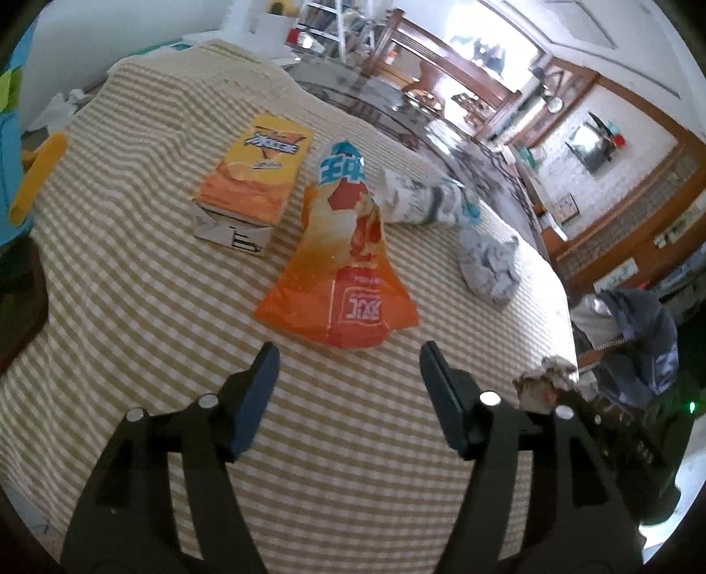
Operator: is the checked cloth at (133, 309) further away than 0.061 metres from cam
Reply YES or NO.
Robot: YES
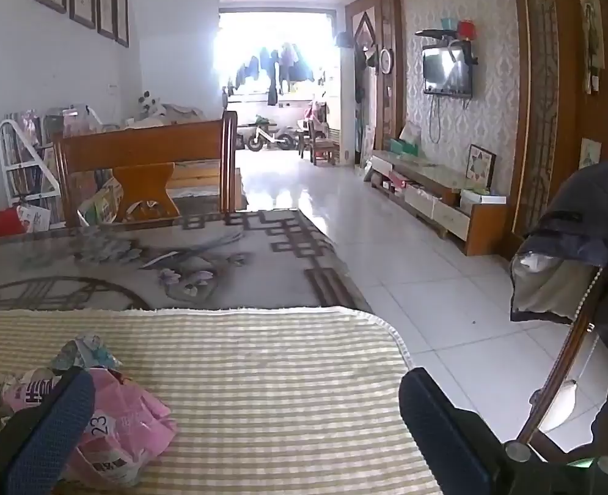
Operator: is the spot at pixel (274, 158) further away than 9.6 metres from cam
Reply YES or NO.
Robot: NO
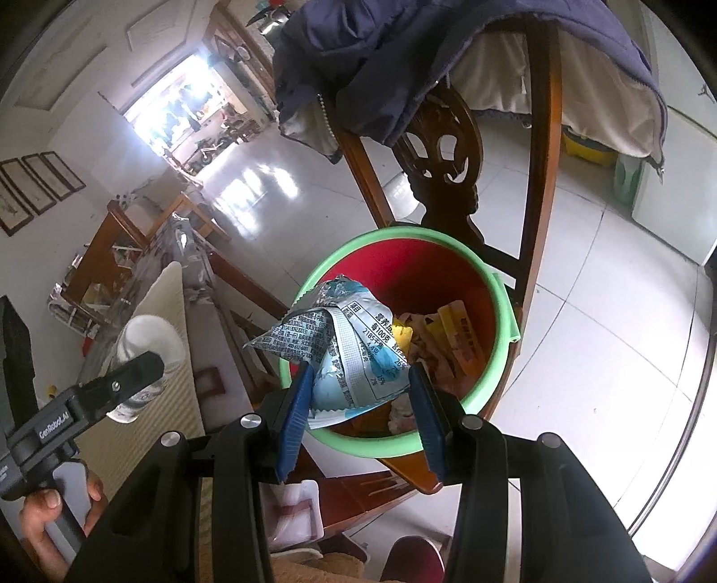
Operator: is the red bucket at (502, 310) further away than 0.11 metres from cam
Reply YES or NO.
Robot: YES
